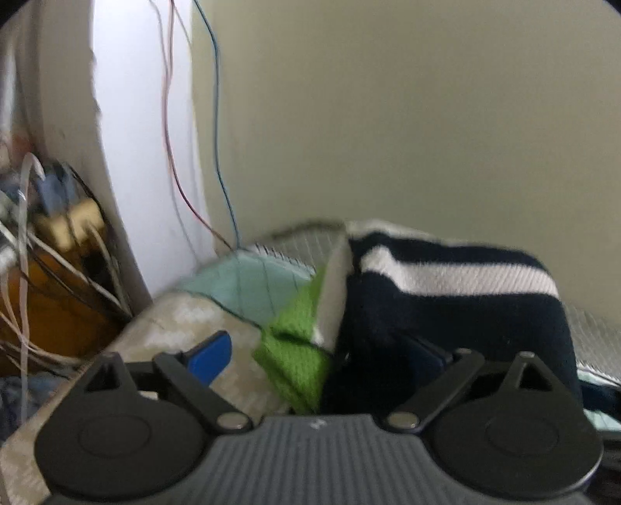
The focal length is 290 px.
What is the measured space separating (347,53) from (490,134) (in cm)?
18.2

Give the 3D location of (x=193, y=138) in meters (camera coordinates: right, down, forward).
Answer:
(-0.215, -0.221, 0.429)

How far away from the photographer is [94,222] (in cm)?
33.1

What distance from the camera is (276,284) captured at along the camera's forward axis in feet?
0.89

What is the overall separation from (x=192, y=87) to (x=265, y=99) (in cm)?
16.1

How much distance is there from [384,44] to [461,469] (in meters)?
0.35

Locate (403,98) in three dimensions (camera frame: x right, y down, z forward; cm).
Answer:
(9.3, -18.3, 26.5)

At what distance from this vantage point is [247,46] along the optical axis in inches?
11.98

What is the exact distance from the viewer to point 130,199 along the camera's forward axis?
14.63 inches

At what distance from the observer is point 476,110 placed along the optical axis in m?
0.23

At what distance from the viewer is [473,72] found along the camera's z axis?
0.21 metres

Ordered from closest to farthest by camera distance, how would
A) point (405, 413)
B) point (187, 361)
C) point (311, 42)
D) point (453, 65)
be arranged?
point (405, 413)
point (187, 361)
point (453, 65)
point (311, 42)

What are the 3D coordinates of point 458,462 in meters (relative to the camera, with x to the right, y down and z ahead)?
(0.029, 0.040, 0.043)

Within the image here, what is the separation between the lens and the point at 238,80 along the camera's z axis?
0.34 meters

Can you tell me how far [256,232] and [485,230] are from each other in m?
0.34

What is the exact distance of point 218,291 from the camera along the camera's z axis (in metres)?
0.26

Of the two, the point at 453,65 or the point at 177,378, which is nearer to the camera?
the point at 177,378

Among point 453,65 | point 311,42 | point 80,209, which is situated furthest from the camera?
point 80,209

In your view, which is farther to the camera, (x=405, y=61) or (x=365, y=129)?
(x=365, y=129)

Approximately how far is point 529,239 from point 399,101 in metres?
0.22

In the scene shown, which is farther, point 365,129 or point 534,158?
point 365,129

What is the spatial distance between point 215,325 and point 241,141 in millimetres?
289

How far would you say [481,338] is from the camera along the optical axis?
0.455 ft
